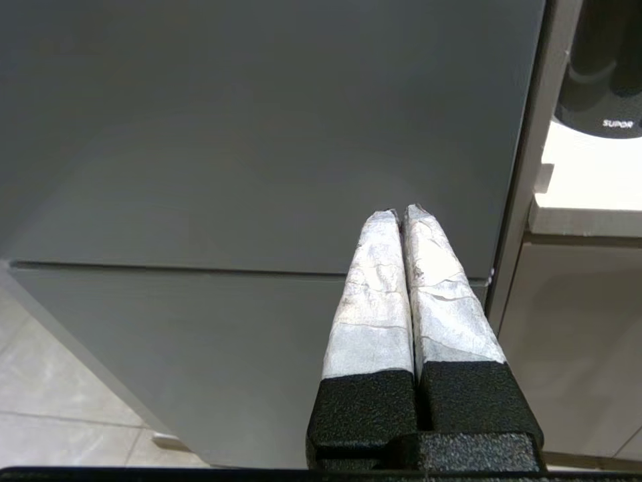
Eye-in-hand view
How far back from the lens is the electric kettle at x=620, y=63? Approx. 18.6 inches.
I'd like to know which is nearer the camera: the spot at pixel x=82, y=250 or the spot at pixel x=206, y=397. The spot at pixel x=82, y=250.
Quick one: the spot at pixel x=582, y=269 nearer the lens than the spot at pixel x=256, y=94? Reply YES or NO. NO.
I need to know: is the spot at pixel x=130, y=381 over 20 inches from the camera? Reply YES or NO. YES.
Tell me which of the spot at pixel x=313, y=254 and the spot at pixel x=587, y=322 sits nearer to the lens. The spot at pixel x=313, y=254.
